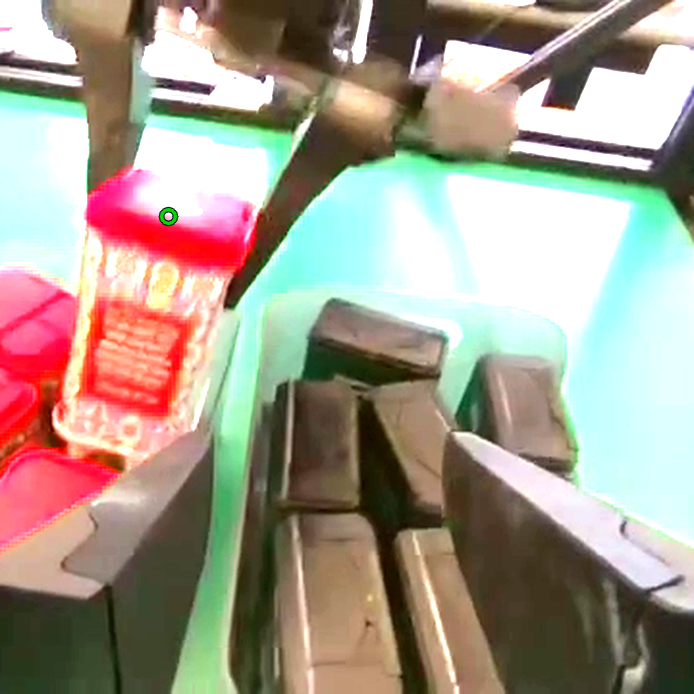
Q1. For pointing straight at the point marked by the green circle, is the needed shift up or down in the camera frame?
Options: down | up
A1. up

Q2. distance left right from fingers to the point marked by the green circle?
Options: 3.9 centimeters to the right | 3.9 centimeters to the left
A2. 3.9 centimeters to the left

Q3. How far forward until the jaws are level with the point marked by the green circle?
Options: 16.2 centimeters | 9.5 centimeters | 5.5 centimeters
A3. 9.5 centimeters

